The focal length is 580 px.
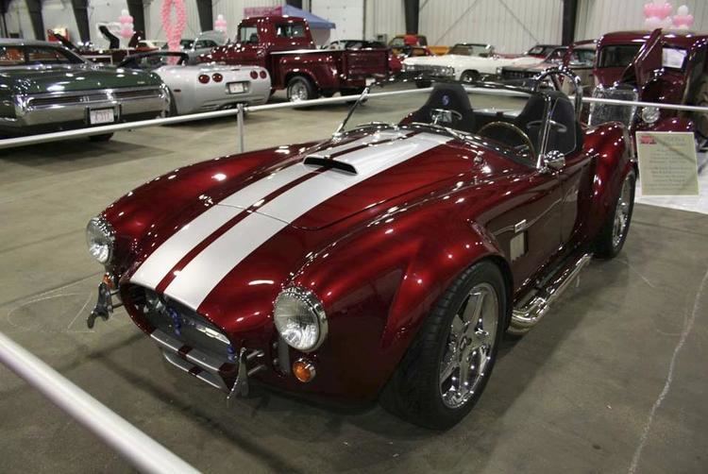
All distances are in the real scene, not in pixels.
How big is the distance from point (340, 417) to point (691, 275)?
8.97 ft

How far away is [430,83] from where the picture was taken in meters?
3.55

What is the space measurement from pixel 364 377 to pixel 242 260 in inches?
24.3

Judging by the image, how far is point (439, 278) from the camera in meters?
1.97

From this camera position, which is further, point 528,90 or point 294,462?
point 528,90

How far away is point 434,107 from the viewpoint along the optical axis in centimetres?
348

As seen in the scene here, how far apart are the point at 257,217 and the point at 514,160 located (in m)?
1.35

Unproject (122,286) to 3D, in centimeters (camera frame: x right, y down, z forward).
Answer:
(-91, 19, 227)

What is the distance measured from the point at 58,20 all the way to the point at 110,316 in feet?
113

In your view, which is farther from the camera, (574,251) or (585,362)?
(574,251)

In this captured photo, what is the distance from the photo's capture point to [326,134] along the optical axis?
350 inches

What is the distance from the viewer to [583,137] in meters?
3.46

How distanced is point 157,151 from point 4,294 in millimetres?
4349

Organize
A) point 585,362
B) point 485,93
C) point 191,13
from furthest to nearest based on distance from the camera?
point 191,13 > point 485,93 > point 585,362

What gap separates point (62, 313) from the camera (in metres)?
3.21

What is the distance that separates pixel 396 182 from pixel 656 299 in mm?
1923

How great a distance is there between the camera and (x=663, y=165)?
17.7 ft

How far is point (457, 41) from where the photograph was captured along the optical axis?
20.5 m

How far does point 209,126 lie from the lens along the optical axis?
9.57 metres

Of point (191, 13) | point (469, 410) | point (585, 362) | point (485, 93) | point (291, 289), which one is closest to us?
point (291, 289)

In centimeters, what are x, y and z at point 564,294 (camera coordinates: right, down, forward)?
(128, 35, 350)

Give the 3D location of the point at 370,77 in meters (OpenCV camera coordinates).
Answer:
(0.34, -3.23, 11.75)

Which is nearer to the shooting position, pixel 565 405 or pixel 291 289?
pixel 291 289
